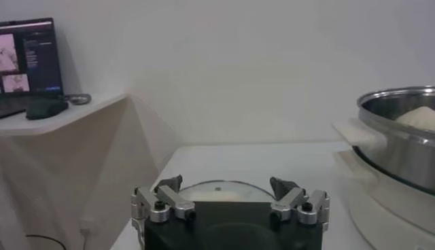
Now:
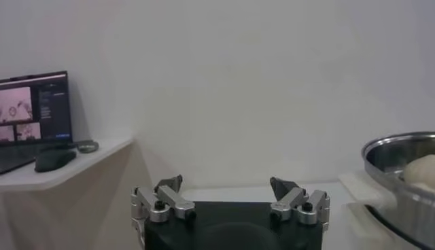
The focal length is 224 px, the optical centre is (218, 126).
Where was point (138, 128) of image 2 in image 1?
[131, 83]
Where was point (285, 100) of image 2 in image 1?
[284, 57]
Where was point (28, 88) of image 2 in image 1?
[11, 36]
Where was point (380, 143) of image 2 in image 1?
[376, 95]
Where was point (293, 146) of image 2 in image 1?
[288, 105]
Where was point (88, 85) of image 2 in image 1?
[77, 35]
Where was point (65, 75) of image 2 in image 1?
[51, 22]
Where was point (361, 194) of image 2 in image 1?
[354, 137]
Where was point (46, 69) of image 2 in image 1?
[29, 15]
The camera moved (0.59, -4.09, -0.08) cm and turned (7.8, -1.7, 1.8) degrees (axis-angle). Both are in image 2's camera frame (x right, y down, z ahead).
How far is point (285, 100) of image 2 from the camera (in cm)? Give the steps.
Match in image 1: (284, 57)
Lens distortion: small
Without the rotation = (284, 57) rotated by (-7.8, 1.7, -1.8) degrees = (287, 87)
Parallax in y = 87 - 100 = -13 px
Pixels from centre = 87 - 126 = -39 px
Depth = (focal length * move down - pixels from centre * move ahead) / parallax = (224 * (-4.09) - (-39) * (-0.08)) / (-13) = (-916.16 - 3.12) / (-13) = -919.28 / (-13) = 70.7 cm
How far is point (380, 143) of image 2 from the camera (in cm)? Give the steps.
Match in image 1: (376, 95)
Lens distortion: small
Without the rotation = (376, 95) rotated by (-7.8, 1.7, -1.8) degrees = (384, 120)
Parallax in y = 120 - 143 = -23 px
Pixels from centre = 120 - 126 = -6 px
Depth = (focal length * move down - pixels from centre * move ahead) / parallax = (224 * (-4.09) - (-6) * (-0.08)) / (-23) = (-916.16 - 0.48) / (-23) = -916.64 / (-23) = 39.9 cm
